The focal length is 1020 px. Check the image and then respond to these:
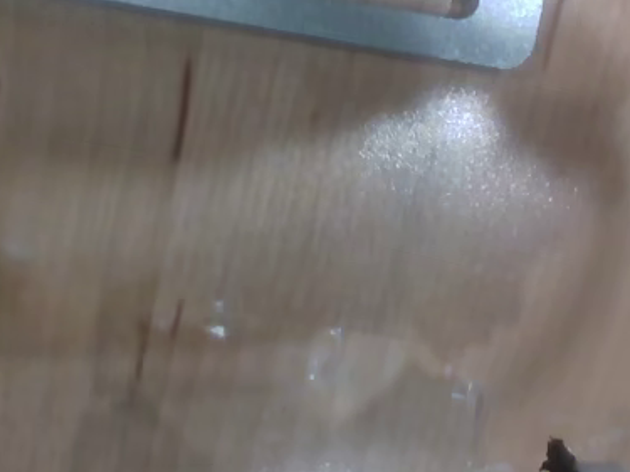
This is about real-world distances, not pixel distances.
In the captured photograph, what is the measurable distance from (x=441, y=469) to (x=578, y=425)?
2.5 centimetres

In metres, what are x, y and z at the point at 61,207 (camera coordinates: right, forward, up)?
(-0.041, 0.164, 0.005)

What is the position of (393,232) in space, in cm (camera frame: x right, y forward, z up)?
(1.3, 17.1, 0.1)

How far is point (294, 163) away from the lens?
16.7 centimetres

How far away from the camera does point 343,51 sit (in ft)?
0.539

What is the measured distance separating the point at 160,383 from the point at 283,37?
61mm

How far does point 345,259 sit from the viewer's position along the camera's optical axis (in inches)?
6.72

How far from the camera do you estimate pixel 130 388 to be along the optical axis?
0.557 feet

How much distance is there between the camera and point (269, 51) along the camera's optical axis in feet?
0.534

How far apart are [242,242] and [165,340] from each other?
0.068ft

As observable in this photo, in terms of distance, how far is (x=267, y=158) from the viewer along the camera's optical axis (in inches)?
6.54

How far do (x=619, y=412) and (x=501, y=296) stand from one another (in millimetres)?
29

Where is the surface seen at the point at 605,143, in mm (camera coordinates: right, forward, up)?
(48, 172, 15)

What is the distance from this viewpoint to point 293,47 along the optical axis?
0.163 m

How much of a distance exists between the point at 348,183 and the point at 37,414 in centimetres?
6.4

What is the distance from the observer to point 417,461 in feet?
0.583

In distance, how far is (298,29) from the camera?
0.159 metres
